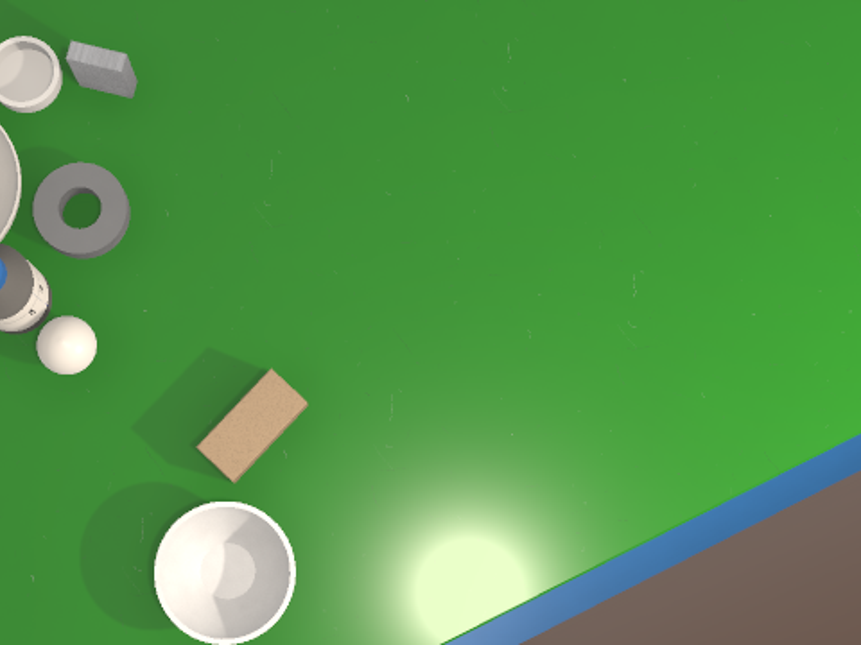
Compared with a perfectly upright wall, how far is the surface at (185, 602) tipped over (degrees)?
roughly 39°

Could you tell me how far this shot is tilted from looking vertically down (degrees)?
roughly 10°

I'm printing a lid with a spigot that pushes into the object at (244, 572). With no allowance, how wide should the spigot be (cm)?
roughly 9.1 centimeters

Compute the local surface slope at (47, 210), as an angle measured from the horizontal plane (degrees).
roughly 0°

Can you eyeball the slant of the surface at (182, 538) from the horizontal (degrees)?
roughly 54°

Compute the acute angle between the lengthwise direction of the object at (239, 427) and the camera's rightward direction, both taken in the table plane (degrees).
roughly 48°

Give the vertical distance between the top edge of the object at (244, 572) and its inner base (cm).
roughly 3.2 centimeters

